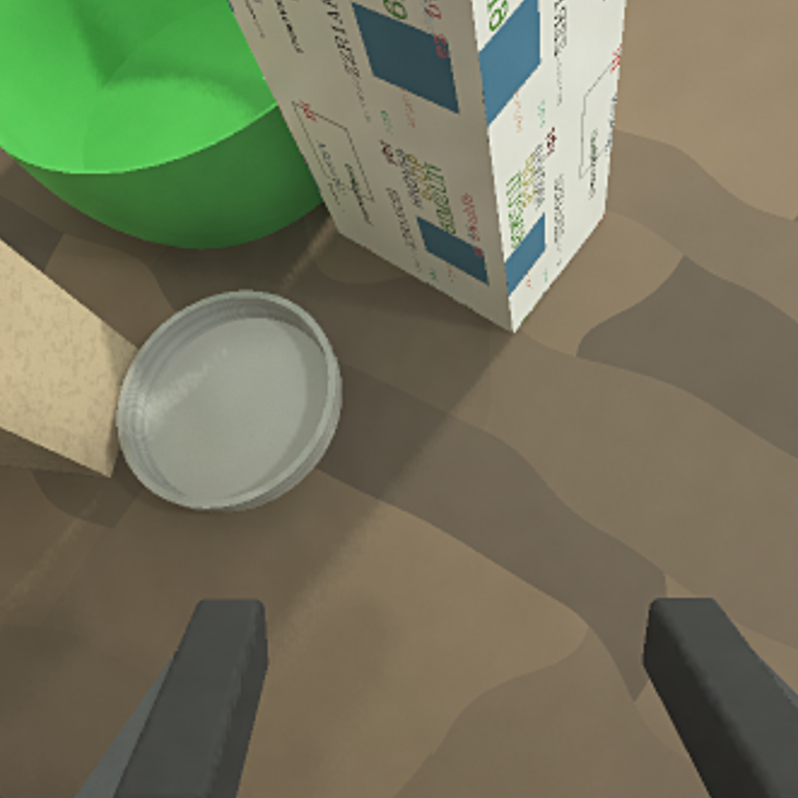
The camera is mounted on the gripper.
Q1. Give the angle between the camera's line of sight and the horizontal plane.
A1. Around 65 deg

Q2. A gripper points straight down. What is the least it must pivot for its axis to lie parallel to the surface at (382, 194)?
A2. Around 0 deg

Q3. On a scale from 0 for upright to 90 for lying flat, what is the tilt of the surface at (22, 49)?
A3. Around 5 deg

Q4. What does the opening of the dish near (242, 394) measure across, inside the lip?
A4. Around 6 cm

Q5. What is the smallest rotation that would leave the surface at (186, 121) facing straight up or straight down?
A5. Around 0 deg

